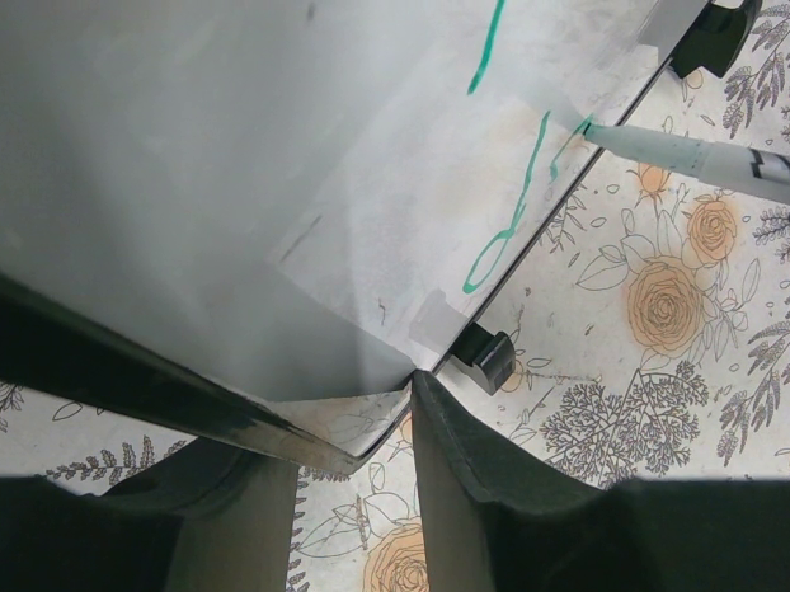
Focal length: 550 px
Query: Which direction, right or left, would a camera pan that heads away from the whiteboard @ (224, 165)?
Result: right
Query: Which image half, left or right, should the arm drop a lid in so it shares a side with the part of the whiteboard @ (224, 165)?
Result: left
